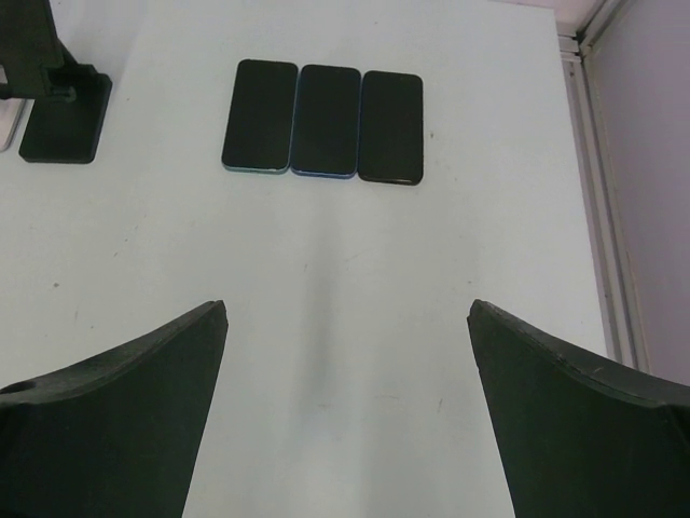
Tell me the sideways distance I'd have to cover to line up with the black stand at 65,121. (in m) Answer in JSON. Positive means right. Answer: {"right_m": -0.30}
